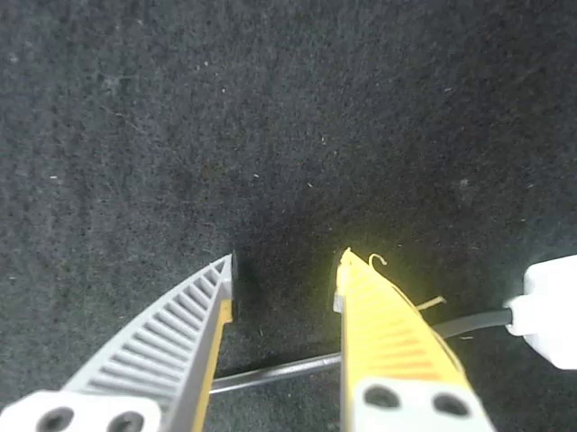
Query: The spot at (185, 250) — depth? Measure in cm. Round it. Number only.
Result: 12
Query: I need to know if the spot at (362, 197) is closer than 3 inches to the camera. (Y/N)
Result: N.
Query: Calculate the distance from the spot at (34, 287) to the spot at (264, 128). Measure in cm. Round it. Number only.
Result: 9
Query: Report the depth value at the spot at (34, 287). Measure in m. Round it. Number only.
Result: 0.13
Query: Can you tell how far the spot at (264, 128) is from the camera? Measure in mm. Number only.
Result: 118
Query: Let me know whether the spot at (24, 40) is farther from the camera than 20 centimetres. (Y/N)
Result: N.
